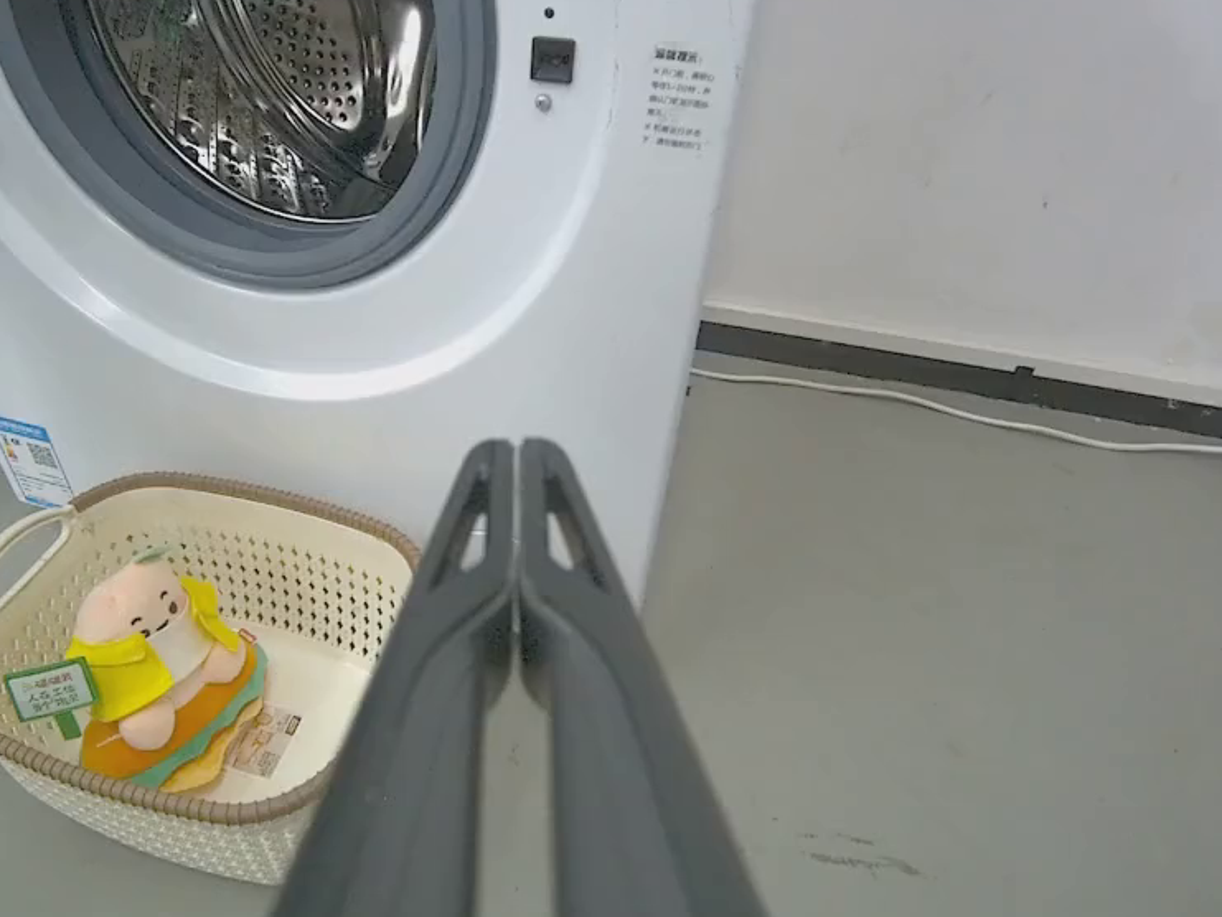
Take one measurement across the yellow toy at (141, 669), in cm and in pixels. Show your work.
True size ≈ 13.6 cm
Opposite edges: (74, 628), (238, 728)
Apparent size = √((238 − 74)² + (728 − 628)²) = 192 px
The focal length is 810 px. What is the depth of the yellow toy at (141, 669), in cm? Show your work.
Distance = focal length × true size / apparent size = 810 × 13.6 / 192 = 57.4 cm
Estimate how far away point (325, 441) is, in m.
0.604
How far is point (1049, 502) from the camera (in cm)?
86.1
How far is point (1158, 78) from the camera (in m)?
0.758
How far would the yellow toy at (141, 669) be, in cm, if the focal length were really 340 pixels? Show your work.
Distance = focal length × true size / apparent size = 340 × 13.6 / 192 = 24.1 cm
